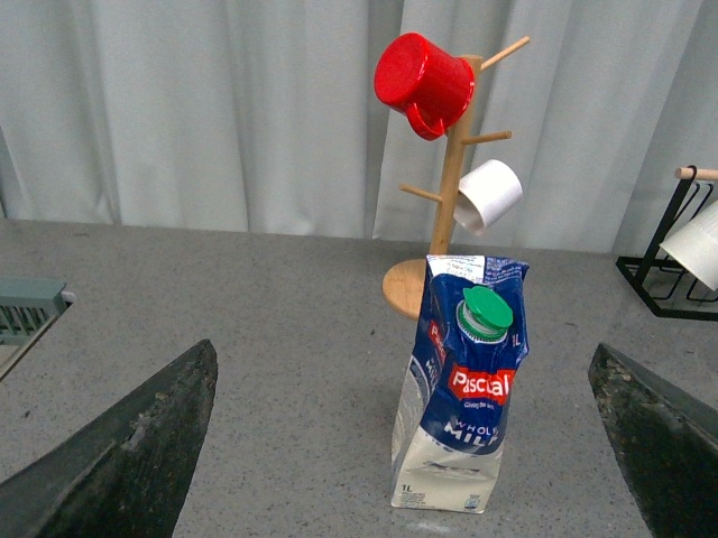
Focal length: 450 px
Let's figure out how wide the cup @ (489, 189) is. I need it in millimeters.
86 millimeters
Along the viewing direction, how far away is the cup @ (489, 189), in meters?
0.511 meters
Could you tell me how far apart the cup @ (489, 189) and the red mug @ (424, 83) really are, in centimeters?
16.7 centimeters
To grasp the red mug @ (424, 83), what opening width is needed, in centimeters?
9.2 centimeters
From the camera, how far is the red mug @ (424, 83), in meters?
0.390 meters
